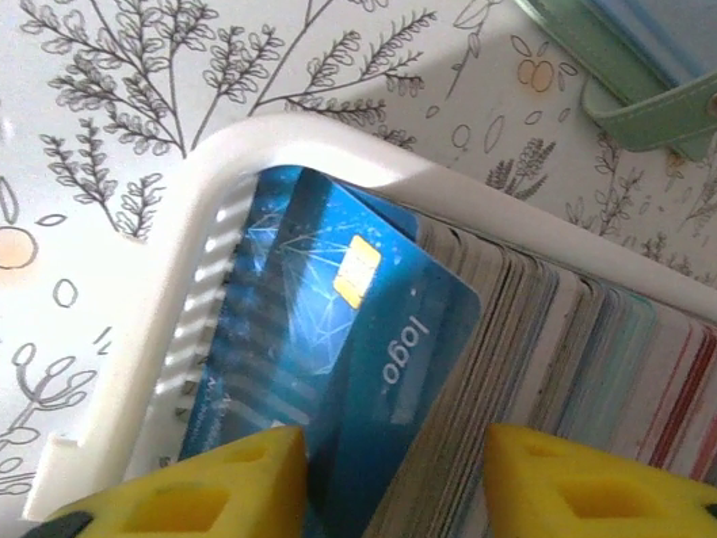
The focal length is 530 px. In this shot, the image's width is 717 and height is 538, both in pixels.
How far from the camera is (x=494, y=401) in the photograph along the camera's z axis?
3.92 inches

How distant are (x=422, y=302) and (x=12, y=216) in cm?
8.5

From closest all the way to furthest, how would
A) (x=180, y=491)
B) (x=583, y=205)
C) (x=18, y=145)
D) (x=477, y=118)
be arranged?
1. (x=180, y=491)
2. (x=18, y=145)
3. (x=477, y=118)
4. (x=583, y=205)

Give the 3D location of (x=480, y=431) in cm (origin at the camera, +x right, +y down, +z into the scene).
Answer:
(2.3, 3.1, 10.1)

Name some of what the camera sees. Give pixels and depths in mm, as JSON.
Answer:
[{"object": "blue credit card", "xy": [346, 332], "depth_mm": 89}, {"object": "white tray", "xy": [244, 155], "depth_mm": 83}]

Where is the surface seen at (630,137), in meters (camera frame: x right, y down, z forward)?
(0.082, -0.040, 0.153)

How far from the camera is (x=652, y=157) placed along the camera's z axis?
18.0 cm

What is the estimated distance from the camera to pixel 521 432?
84 millimetres

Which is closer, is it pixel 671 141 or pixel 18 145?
pixel 18 145

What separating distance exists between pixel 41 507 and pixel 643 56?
0.18 m

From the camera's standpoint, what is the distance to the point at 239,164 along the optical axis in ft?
0.27

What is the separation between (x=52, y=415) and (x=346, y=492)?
0.08 meters

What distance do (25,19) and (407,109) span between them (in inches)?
3.29

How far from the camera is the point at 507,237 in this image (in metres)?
0.11

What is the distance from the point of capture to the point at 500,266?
0.09m

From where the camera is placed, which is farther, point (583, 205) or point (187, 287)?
point (583, 205)

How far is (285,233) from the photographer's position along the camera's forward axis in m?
0.11

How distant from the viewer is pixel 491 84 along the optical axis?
0.14 m
